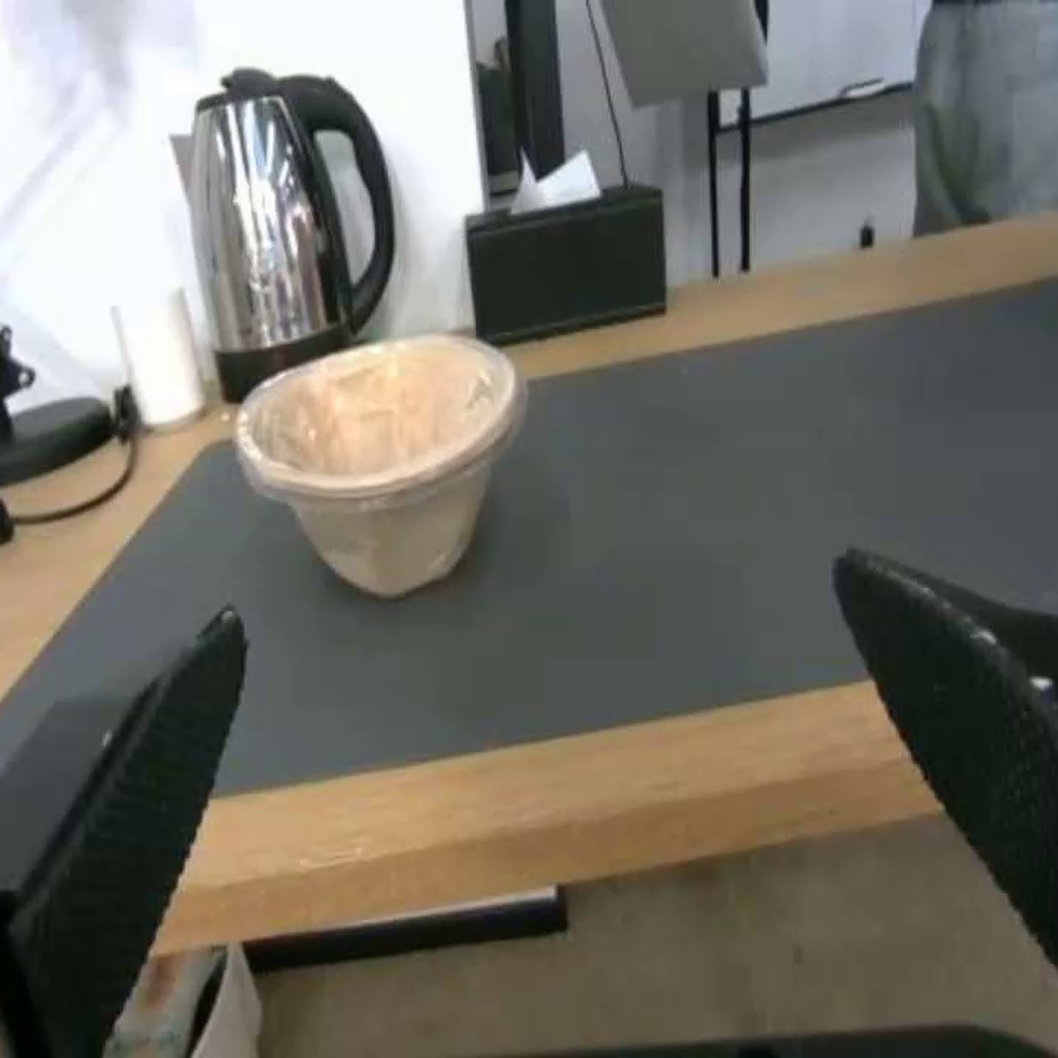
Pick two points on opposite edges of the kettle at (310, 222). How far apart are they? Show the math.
Real size ~ 20.2 cm
Endpoints: (193, 242), (393, 209)
Size in pixels = sqrt((393 - 193)**2 + (242 - 209)**2) = 203 px
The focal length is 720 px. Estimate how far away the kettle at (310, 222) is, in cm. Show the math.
Distance from the camera = focal length * real size / size in pixels = 720 * 20.2 / 203 = 71.6 cm
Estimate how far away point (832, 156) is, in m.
2.67
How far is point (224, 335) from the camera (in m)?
0.72
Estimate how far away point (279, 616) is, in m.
0.36
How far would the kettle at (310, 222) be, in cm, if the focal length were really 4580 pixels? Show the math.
Distance from the camera = focal length * real size / size in pixels = 4580 * 20.2 / 203 = 455.7 cm
